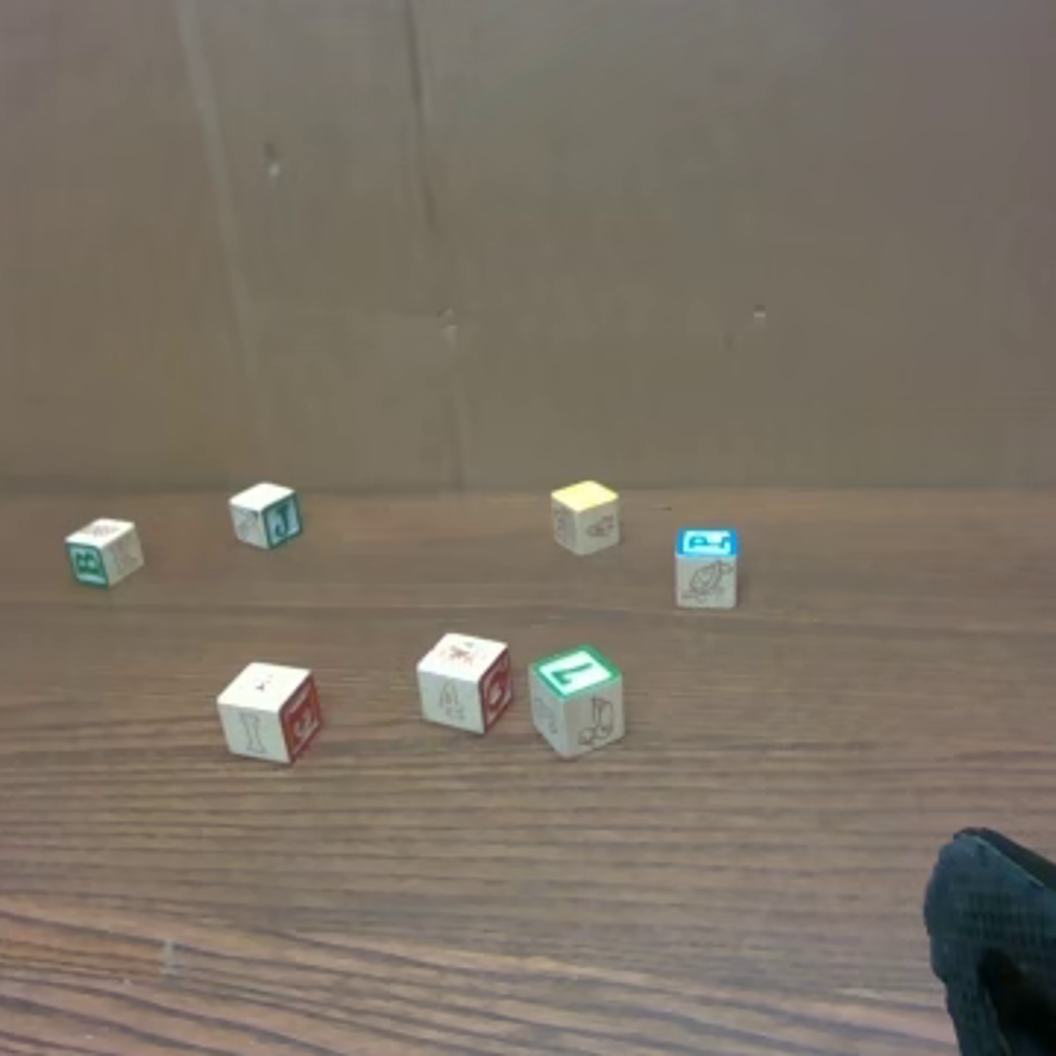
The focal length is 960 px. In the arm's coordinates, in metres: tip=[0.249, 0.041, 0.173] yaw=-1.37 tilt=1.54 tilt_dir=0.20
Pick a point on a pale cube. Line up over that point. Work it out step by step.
Pale cube: at (271, 699)
Where the gripper would land: below the image
Gap right in the image ≈ -0.103 m
Gap up in the image ≈ 0.257 m
Image right, in the arm's axes = (cos(yaw), sin(yaw)) = (cos(-1.37), sin(-1.37)) = (0.199, -0.980)
Image up, in the arm's axes = (-sin(yaw), cos(yaw)) = (0.980, 0.199)
Move = gap right * image right + gap up * image up = -0.103 * (0.199, -0.980) + 0.257 * (0.980, 0.199) = (0.231, 0.152) m
Goal = tip + move = (0.249, 0.041) + (0.231, 0.152) = (0.480, 0.193) m
Distance to move = sqrt(0.231^2 + 0.152^2) = 0.277 m
Lined up to begin with (within 0.02 m)? 0.277 >= 0.02, so no
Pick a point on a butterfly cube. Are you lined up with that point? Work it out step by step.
Butterfly cube: at (467, 661)
Where the gripper would land: below the image
Gap right in the image ≈ -0.020 m
Gap up in the image ≈ 0.272 m
Image right, in the arm's axes = (cos(yaw), sin(yaw)) = (cos(-1.37), sin(-1.37)) = (0.199, -0.980)
Image up, in the arm's axes = (-sin(yaw), cos(yaw)) = (0.980, 0.199)
Move = gap right * image right + gap up * image up = -0.020 * (0.199, -0.980) + 0.272 * (0.980, 0.199) = (0.263, 0.074) m
Goal = tip + move = (0.249, 0.041) + (0.263, 0.074) = (0.512, 0.115) m
Distance to move = sqrt(0.263^2 + 0.074^2) = 0.273 m
Lined up (within 0.02 m)? 0.273 >= 0.02, so no
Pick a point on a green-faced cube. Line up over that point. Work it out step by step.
Green-faced cube: at (579, 714)
Where the gripper would land: below the image
Gap right in the image ≈ 0.025 m
Gap up in the image ≈ 0.242 m
Image right, in the arm's axes = (cos(yaw), sin(yaw)) = (cos(-1.37), sin(-1.37)) = (0.199, -0.980)
Image up, in the arm's axes = (-sin(yaw), cos(yaw)) = (0.980, 0.199)
Move = gap right * image right + gap up * image up = 0.025 * (0.199, -0.980) + 0.242 * (0.980, 0.199) = (0.242, 0.024) m
Goal = tip + move = (0.249, 0.041) + (0.242, 0.024) = (0.491, 0.065) m
Distance to move = sqrt(0.242^2 + 0.024^2) = 0.243 m
Lined up to begin with (within 0.02 m)? 0.243 >= 0.02, so no
